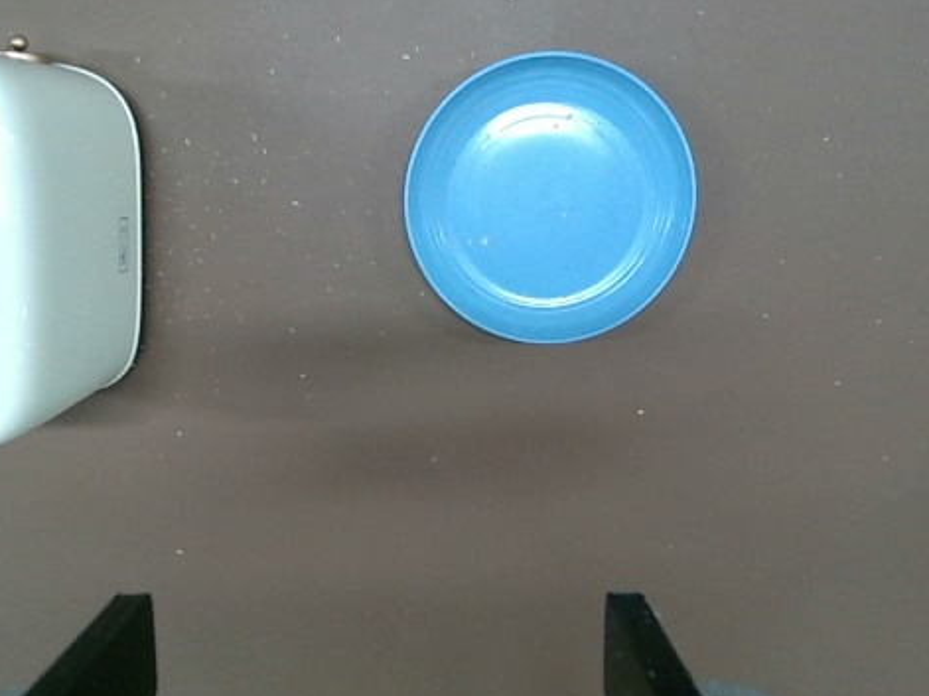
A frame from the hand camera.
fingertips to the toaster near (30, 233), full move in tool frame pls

8.1 in to the left, then 3.4 in up, then 10.0 in forward

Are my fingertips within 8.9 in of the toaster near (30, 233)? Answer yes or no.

no

